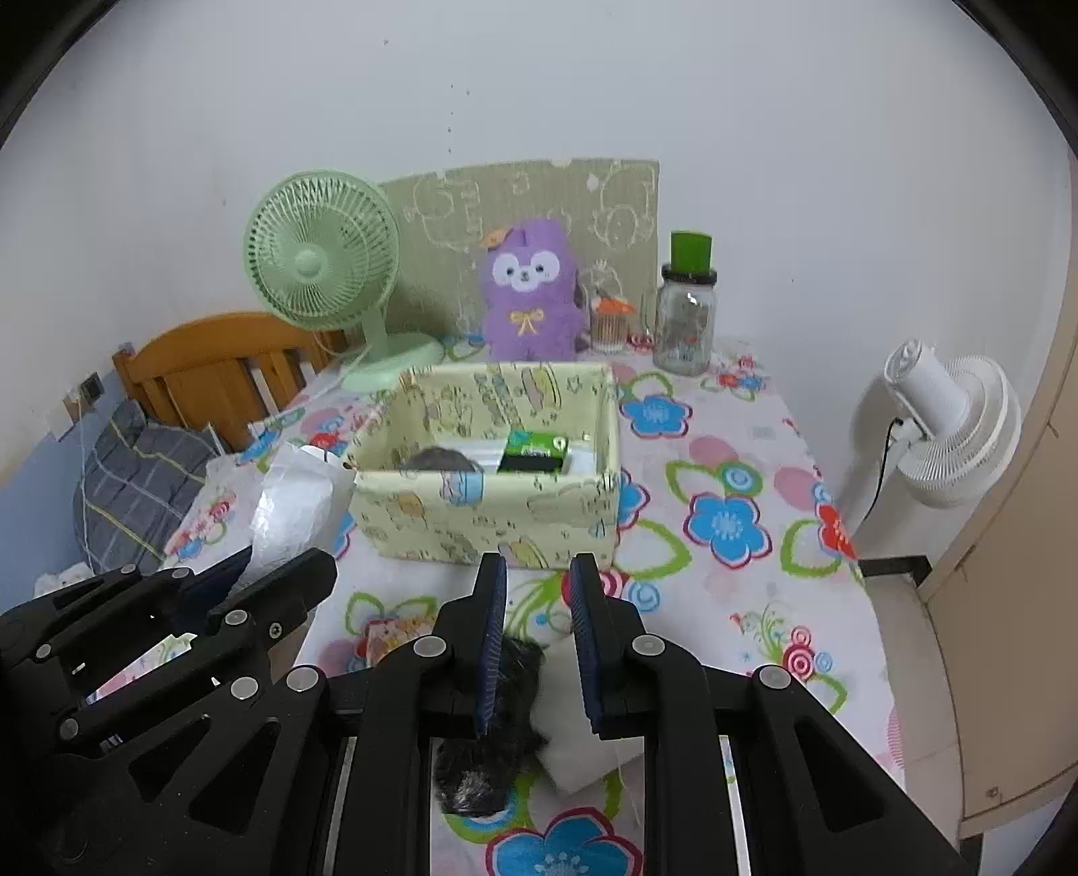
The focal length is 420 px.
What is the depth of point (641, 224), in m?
0.529
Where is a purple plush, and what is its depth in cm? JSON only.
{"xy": [529, 297], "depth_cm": 51.6}
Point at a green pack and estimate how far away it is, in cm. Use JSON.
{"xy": [536, 445], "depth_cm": 35.2}
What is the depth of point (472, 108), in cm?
43.5
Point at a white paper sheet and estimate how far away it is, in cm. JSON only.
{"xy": [580, 742], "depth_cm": 19.7}
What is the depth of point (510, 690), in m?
0.205
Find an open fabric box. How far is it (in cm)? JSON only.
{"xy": [486, 513], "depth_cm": 26.9}
